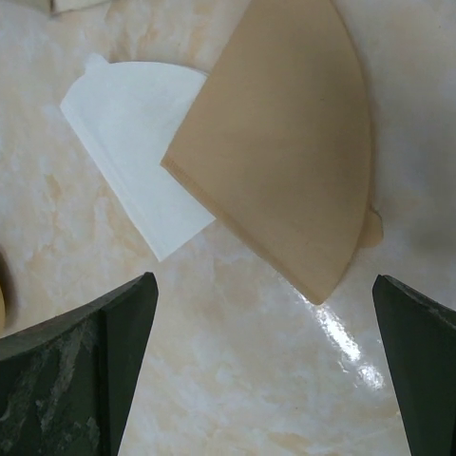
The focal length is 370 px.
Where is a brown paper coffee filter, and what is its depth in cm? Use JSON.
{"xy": [271, 146], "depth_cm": 17.5}
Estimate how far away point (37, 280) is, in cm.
31.1
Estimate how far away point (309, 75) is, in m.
0.159
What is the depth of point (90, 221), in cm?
25.9
